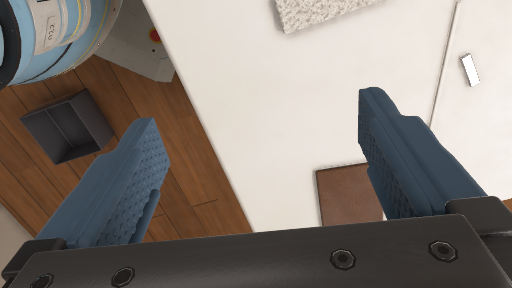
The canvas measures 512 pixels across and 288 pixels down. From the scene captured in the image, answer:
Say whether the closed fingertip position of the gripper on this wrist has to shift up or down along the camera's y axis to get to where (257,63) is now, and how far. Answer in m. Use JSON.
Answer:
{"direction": "up", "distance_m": 0.104}

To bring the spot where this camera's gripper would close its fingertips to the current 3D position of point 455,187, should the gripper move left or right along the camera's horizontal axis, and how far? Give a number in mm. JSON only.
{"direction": "right", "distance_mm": 51}

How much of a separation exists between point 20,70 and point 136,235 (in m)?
0.384

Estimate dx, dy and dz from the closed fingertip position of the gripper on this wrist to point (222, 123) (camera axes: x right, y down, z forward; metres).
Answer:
(-0.052, -0.024, 0.331)

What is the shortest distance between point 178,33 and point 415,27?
12.25 inches

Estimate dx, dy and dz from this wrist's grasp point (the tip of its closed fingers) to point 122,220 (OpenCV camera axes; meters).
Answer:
(-0.048, 0.035, -0.040)

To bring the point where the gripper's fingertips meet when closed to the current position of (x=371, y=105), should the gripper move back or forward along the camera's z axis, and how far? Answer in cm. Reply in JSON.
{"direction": "back", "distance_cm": 2.7}

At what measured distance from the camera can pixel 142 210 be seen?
129 millimetres

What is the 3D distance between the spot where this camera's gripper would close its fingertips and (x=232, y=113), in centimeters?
32.7

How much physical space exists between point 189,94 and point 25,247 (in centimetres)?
39.1

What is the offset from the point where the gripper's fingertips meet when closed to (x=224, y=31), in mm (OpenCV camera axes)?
(-42, -141, 265)

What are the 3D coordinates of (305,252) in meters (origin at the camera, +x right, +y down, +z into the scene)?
(0.010, 0.021, 0.062)

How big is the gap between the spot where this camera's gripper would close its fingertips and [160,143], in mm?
48

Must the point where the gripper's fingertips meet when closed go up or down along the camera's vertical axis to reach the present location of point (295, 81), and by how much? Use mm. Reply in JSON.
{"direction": "up", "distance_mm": 82}

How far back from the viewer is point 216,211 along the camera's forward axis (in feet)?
5.135

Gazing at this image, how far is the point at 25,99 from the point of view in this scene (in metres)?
1.279

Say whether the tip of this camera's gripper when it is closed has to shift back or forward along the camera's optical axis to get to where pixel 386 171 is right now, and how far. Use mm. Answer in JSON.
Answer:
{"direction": "back", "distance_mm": 41}

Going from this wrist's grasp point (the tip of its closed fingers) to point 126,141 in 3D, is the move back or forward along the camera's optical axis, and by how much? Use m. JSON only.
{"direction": "back", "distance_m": 0.021}

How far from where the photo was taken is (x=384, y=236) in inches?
2.43

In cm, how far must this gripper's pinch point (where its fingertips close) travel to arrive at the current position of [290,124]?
33.6
